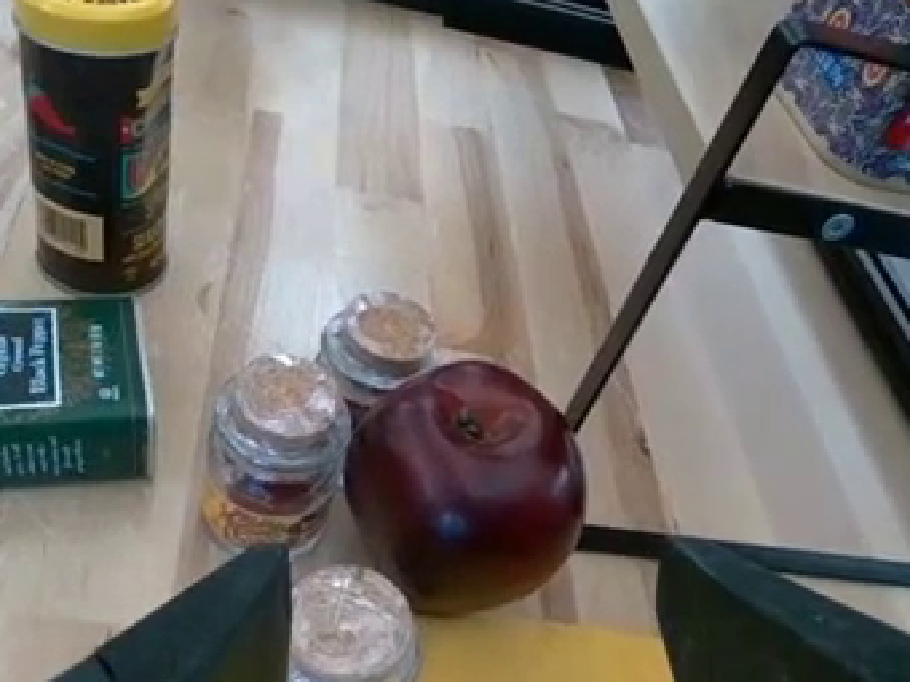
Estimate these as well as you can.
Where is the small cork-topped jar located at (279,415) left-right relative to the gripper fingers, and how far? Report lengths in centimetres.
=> left by 4.2 cm
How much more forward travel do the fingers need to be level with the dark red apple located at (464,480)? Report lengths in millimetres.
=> 112 mm
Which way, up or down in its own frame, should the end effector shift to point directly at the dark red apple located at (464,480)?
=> down
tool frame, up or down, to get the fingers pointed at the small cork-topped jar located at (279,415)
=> down
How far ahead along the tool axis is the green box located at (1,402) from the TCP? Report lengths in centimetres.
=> 14.3 cm
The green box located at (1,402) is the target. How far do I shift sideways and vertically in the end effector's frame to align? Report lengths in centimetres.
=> left by 12.5 cm, then down by 2.3 cm
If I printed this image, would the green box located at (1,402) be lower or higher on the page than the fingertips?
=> higher
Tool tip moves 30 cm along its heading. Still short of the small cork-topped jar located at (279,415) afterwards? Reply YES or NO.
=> NO
